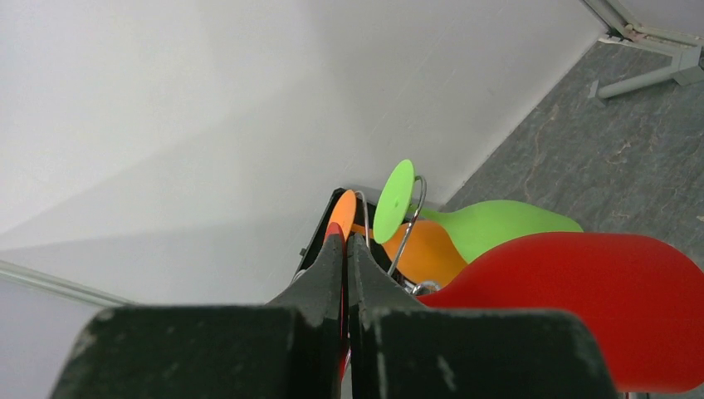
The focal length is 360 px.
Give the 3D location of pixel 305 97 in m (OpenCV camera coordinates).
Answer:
(-0.090, -0.205, 0.715)

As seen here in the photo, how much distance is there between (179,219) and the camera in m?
0.860

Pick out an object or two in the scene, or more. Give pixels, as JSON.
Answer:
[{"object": "red bowl", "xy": [581, 308]}]

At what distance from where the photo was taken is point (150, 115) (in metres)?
0.718

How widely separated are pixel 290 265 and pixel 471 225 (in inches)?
28.00

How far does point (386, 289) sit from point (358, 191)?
75.3 cm

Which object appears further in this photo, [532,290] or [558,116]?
[558,116]

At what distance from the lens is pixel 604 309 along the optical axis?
0.486 feet

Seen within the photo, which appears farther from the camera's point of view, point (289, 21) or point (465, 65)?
point (465, 65)

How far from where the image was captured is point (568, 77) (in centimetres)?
66.4

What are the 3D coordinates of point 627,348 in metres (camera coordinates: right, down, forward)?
(0.115, 0.061, 0.147)

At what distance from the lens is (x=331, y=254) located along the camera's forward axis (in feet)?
0.382

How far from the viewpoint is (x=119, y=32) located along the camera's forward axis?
632mm

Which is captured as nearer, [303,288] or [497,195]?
[303,288]

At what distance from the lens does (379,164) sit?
80.6 centimetres

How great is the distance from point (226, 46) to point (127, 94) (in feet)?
0.731

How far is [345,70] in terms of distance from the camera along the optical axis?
0.689m

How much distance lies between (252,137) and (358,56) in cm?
27.3
